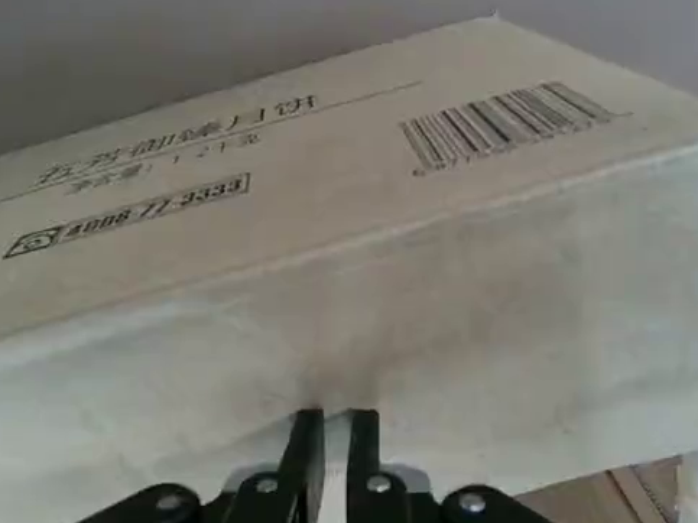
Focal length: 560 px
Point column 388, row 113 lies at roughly 7.8in from the camera.
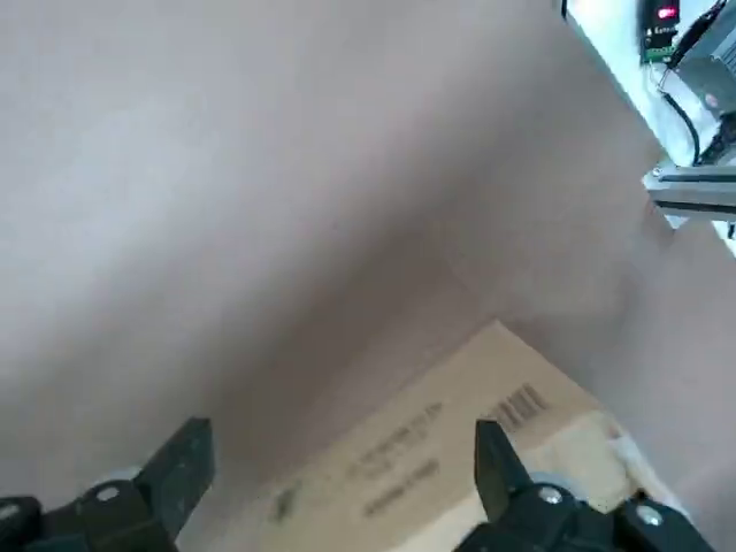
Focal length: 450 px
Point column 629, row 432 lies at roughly 22.3in from the camera.
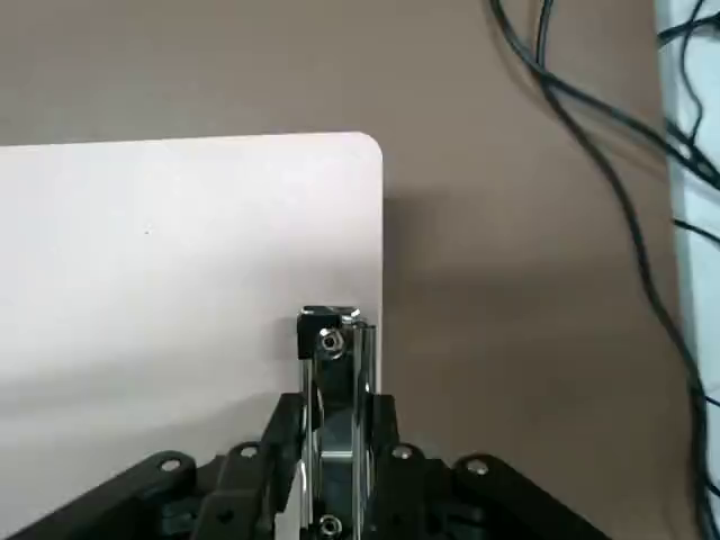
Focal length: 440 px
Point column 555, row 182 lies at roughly 11.1in from the camera.
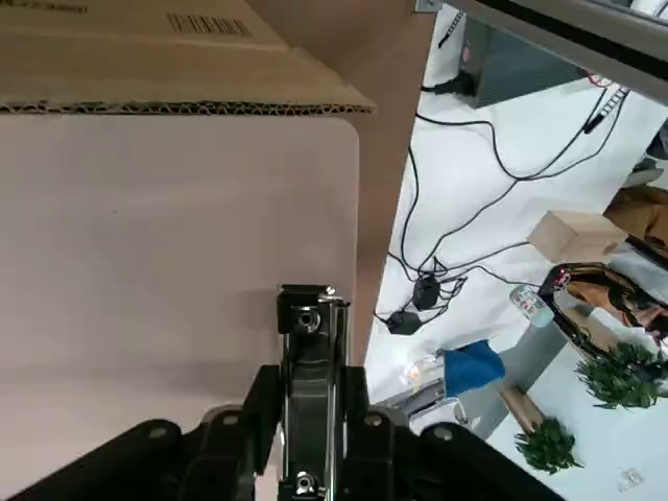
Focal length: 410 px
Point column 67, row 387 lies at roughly 6.6in from the camera.
